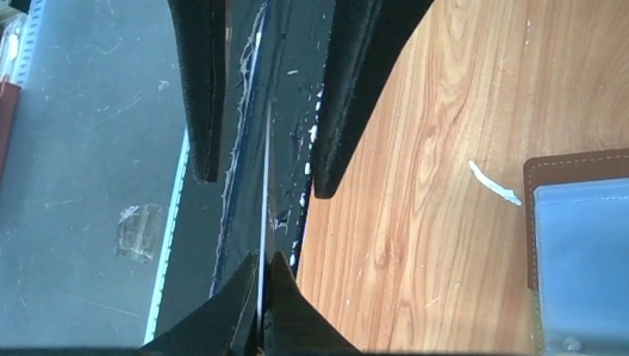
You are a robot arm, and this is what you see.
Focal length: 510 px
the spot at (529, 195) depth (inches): 9
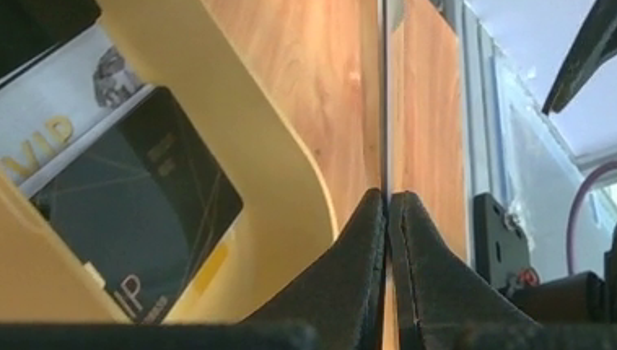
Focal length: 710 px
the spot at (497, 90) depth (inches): 24
